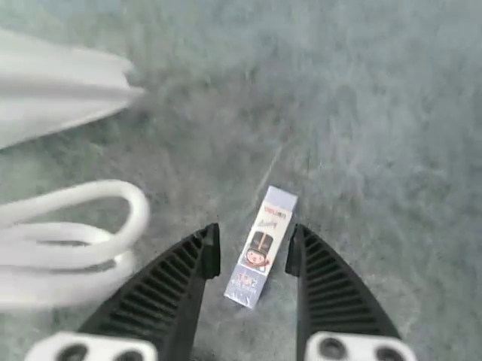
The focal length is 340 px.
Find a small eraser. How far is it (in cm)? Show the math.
Pixel: (253, 266)
Edge pixels: (238, 302), (284, 191)
Span in the image = √((284 − 238)² + (302 − 191)²) = 120 px
True span ≈ 6.0 cm
Depth = focal length × true span ÷ span in the image = 340 × 6.0 ÷ 120 = 17.0 cm
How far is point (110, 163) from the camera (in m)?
0.203
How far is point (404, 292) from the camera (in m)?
0.177
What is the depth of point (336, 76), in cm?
20.1
